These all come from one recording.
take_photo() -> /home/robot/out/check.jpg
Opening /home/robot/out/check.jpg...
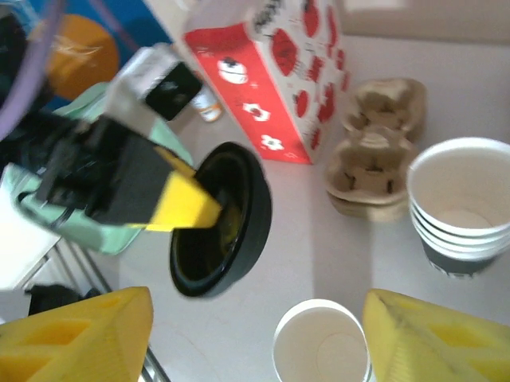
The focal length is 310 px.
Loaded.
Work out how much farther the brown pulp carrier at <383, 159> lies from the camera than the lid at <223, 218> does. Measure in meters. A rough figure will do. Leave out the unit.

0.22

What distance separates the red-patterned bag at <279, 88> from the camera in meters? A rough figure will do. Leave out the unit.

0.40

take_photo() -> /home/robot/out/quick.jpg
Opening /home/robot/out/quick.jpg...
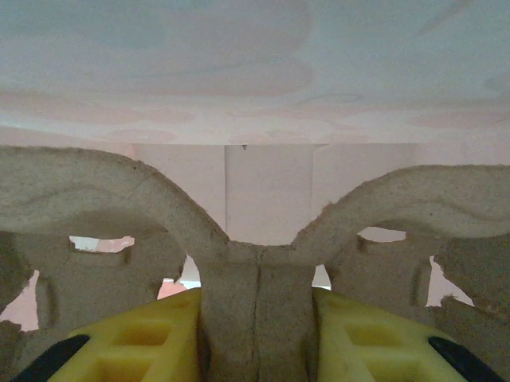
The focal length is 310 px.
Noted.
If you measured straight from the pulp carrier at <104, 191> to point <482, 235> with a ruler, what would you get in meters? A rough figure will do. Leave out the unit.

0.09

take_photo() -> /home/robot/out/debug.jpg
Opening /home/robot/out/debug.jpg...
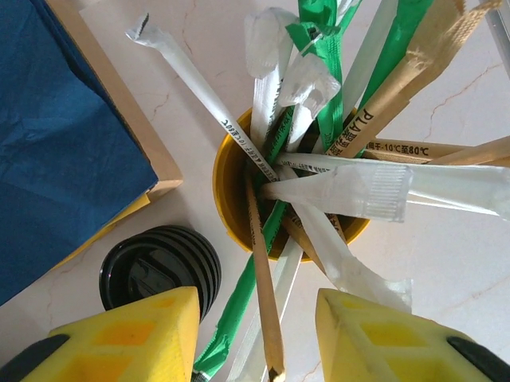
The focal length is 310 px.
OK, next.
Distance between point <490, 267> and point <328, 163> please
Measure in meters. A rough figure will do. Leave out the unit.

0.22

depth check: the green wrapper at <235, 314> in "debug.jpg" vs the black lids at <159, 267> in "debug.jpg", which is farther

black lids

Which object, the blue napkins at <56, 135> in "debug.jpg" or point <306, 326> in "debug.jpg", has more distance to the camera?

point <306, 326> in "debug.jpg"

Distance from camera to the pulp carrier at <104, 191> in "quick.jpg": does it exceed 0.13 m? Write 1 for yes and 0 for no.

0

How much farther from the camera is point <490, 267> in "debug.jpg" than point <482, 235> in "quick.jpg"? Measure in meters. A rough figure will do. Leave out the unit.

0.19

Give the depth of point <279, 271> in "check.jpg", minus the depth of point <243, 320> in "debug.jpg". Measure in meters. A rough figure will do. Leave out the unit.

0.15

